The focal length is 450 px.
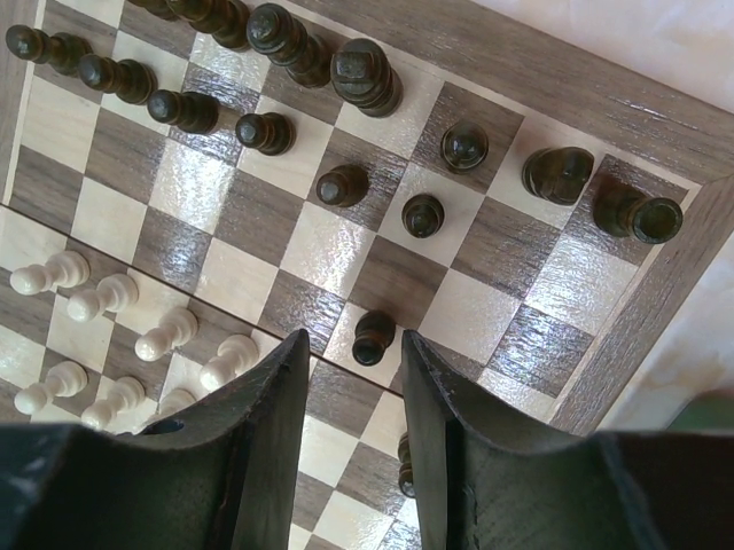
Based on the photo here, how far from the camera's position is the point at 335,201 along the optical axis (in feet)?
0.482

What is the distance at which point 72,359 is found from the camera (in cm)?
21.2

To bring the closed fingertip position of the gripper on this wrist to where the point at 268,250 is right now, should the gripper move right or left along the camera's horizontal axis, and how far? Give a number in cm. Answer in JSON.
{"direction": "left", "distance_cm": 3.6}

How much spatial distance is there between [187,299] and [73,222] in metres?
0.060

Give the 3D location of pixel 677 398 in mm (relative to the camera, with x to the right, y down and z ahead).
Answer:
(137, 53, 196)

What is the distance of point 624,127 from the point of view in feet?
0.496

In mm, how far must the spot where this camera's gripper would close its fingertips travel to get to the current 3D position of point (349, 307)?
35

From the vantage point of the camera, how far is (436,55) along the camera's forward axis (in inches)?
6.10

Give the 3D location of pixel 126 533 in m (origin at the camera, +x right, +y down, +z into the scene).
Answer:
(-0.020, 0.022, 0.038)

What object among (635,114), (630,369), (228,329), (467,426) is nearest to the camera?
(467,426)

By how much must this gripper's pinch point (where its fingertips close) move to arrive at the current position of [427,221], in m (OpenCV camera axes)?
(0.023, -0.038, -0.005)

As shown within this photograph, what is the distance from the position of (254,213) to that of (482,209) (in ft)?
0.290

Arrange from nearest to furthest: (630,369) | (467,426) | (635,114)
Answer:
1. (467,426)
2. (635,114)
3. (630,369)

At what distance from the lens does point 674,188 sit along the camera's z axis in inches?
6.03

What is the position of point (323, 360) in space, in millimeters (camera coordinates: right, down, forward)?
(-18, 35, 190)

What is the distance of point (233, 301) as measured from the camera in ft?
0.624

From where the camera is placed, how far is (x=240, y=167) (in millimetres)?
176

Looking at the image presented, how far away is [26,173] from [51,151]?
0.016 meters

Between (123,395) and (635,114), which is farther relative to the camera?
(123,395)

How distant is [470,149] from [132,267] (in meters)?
0.151

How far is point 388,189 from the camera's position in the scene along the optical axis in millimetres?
169

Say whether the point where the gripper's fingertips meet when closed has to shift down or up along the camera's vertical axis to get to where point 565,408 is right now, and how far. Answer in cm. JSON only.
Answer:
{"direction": "down", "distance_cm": 3.2}

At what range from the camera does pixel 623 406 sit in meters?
0.201

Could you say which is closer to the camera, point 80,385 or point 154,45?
point 154,45

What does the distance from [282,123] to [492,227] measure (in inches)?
3.35

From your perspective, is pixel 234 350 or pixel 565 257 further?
pixel 234 350
